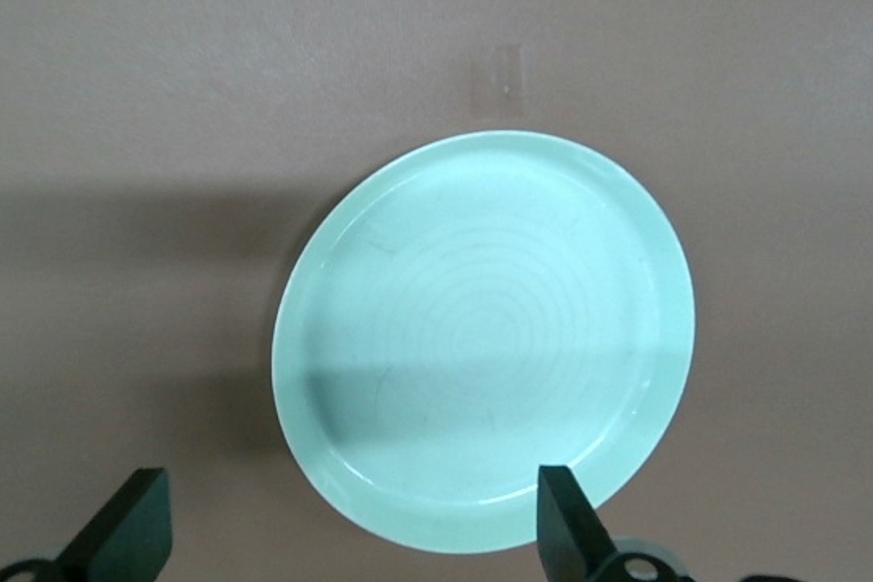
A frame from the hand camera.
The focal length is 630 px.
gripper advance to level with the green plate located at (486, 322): 11.1 centimeters
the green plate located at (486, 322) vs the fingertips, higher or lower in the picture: higher
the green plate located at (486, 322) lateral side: right
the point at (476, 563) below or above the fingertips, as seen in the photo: below
